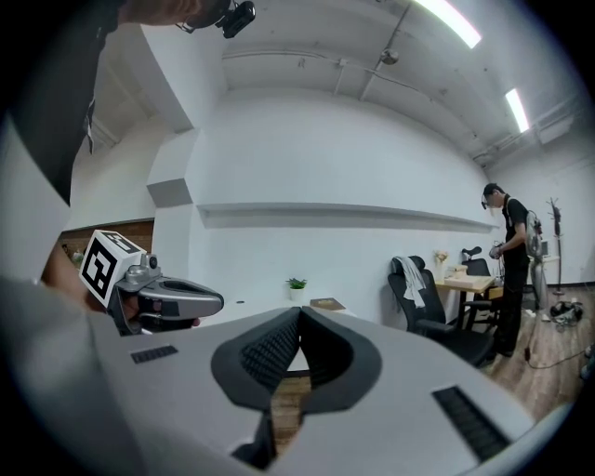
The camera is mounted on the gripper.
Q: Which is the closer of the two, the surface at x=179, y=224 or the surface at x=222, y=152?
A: the surface at x=179, y=224
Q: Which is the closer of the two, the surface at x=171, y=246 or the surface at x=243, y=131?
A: the surface at x=171, y=246
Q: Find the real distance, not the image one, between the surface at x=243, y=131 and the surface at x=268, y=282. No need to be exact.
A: ~1373 millimeters
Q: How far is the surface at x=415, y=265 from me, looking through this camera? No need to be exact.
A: ~1063 millimeters
